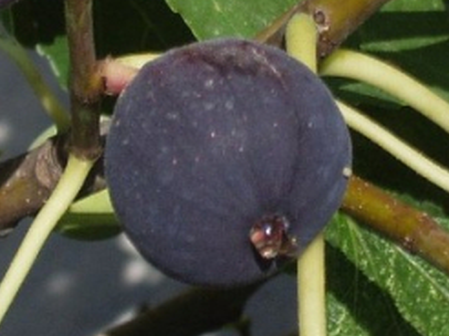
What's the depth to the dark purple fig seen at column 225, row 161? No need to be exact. 37 centimetres
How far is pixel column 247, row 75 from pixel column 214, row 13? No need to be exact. 11 centimetres
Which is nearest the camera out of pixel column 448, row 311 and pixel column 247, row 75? Pixel column 247, row 75
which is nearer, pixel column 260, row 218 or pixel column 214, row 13 Pixel column 260, row 218
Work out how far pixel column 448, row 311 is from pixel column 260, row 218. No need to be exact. 12 centimetres
